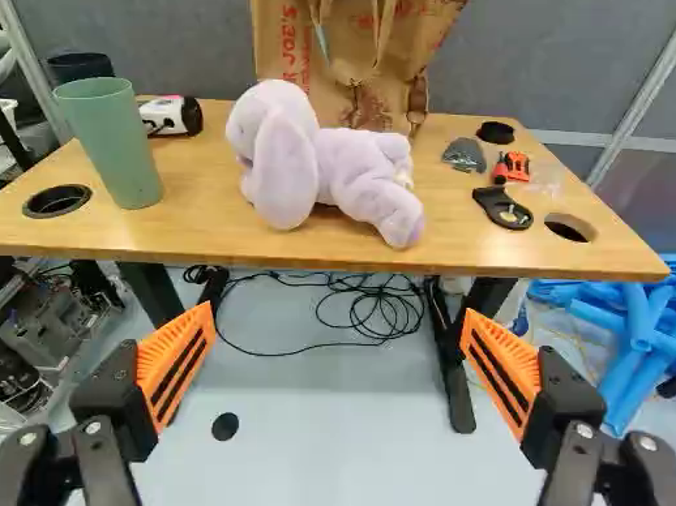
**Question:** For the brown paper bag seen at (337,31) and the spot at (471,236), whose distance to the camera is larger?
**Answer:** brown paper bag seen at (337,31)

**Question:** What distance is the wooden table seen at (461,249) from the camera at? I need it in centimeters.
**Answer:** 44.5

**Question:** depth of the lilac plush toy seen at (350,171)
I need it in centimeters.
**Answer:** 41.4

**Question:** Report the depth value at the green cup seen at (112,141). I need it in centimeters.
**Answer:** 39.9

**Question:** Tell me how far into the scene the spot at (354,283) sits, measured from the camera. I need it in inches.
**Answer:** 47.8

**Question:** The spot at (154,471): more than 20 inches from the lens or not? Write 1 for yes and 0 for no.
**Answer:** 1

